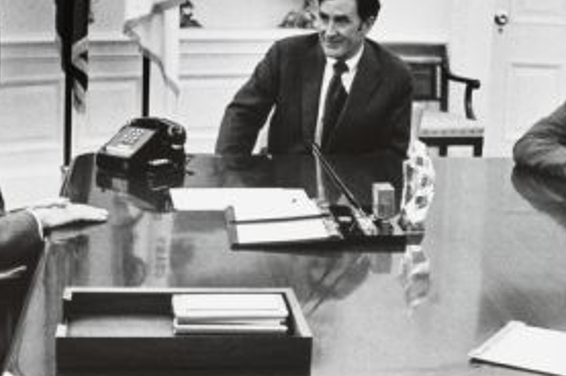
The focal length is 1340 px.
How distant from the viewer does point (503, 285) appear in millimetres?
2452

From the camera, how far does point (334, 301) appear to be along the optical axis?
2319 millimetres

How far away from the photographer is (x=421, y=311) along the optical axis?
226 centimetres

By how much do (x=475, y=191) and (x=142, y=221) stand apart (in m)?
0.92

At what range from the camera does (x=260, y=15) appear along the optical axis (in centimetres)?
713

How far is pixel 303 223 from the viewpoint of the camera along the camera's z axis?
2.89 metres

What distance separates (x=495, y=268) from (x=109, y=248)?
2.53 ft

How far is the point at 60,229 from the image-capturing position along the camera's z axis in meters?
2.90

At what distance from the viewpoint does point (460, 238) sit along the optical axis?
2.86m

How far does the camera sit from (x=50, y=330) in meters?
2.13

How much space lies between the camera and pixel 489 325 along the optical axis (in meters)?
2.18

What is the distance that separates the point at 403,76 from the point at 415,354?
7.46 ft

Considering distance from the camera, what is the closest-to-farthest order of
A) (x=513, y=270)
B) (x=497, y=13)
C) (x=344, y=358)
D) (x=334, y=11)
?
(x=344, y=358)
(x=513, y=270)
(x=334, y=11)
(x=497, y=13)

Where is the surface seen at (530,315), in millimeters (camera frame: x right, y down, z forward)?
(418, 217, 2248)

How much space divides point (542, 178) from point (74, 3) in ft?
8.78

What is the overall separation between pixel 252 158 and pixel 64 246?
4.15ft

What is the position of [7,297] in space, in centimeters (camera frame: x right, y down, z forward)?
(-55, 22, 278)

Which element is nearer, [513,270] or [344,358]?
[344,358]

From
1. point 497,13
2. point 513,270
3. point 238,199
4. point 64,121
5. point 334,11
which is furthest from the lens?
point 497,13

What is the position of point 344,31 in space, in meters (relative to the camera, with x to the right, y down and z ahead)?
(0.19, -0.49, 4.15)

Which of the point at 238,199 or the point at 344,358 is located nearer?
the point at 344,358

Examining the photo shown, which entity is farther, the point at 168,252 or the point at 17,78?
the point at 17,78

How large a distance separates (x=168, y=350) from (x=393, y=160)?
6.90 ft
